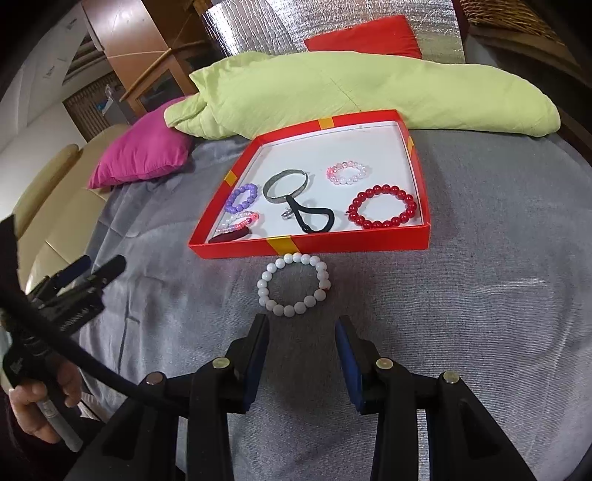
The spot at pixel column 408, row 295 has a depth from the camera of 6.0 inches.
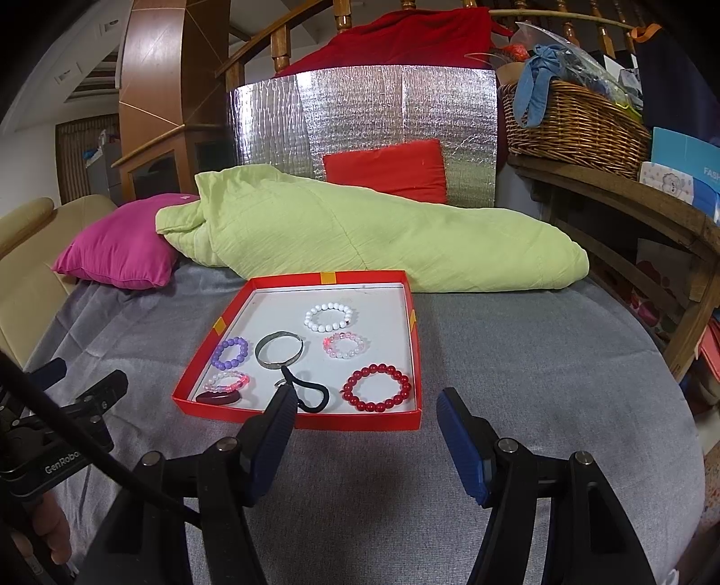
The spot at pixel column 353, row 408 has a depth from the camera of 9.9 inches.
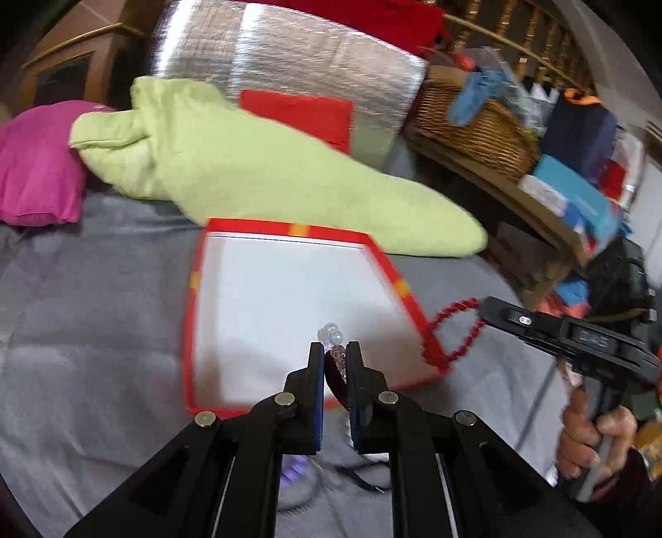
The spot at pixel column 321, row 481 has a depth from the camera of 6.6 inches.
